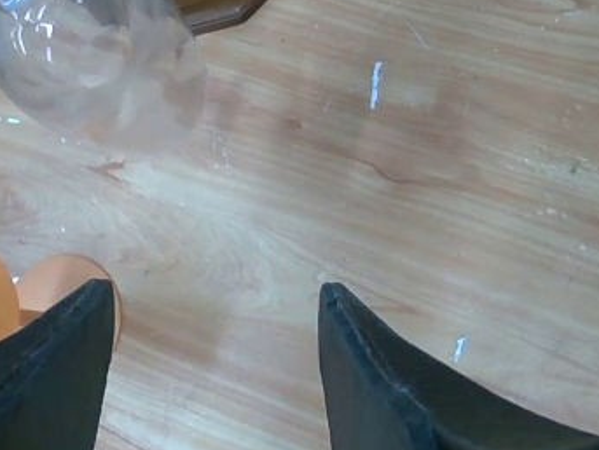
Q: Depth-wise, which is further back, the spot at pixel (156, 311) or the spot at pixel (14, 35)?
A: The spot at pixel (156, 311)
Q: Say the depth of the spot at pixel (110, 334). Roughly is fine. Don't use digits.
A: Fifteen centimetres
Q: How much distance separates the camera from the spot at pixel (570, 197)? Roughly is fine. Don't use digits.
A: Thirty-four centimetres
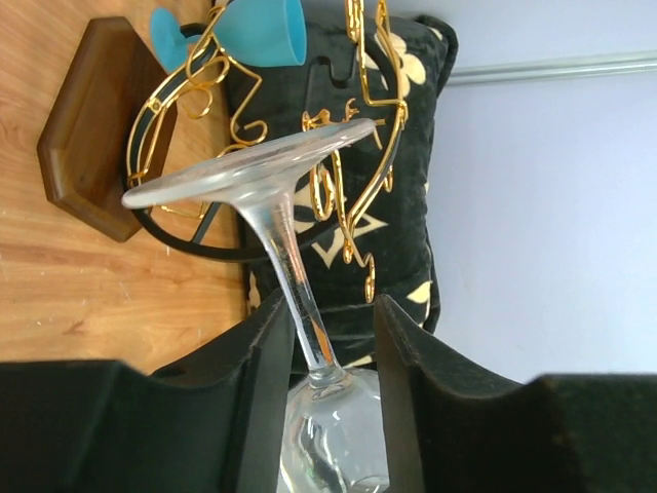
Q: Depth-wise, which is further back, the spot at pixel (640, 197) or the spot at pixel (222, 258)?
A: The spot at pixel (640, 197)
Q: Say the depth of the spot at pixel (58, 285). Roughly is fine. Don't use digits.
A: Thirty-four centimetres
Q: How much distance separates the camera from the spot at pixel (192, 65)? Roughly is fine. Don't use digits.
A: Forty-one centimetres
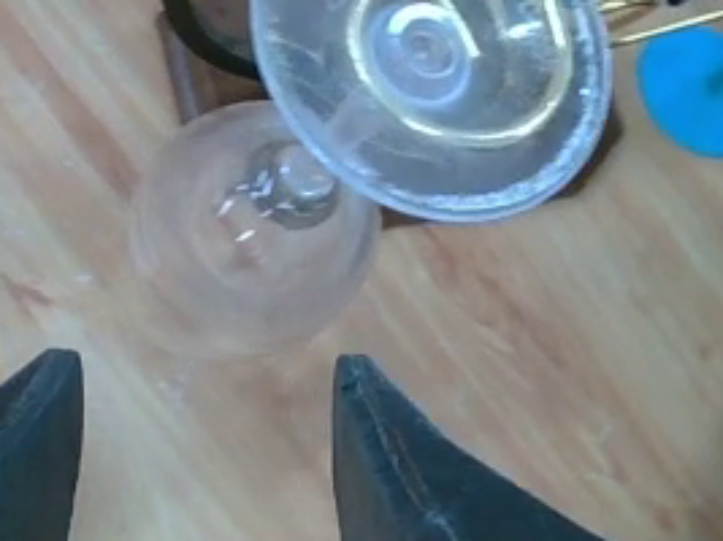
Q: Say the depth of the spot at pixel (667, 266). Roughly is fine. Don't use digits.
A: Fifty-two centimetres
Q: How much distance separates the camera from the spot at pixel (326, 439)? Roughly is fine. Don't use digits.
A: Forty-four centimetres
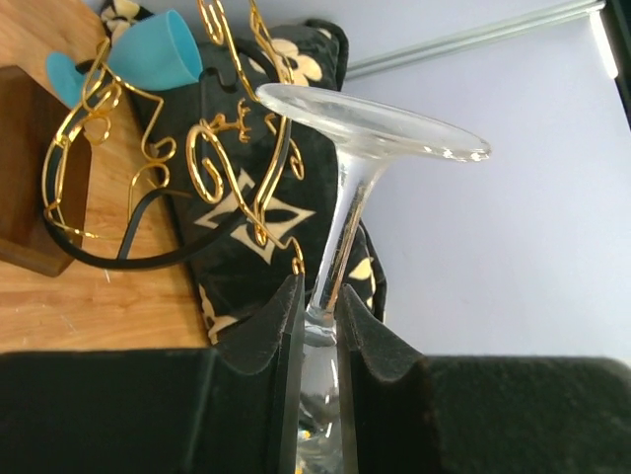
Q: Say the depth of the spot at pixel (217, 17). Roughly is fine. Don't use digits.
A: Twenty-eight centimetres
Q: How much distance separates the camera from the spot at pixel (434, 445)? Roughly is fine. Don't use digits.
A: Three centimetres
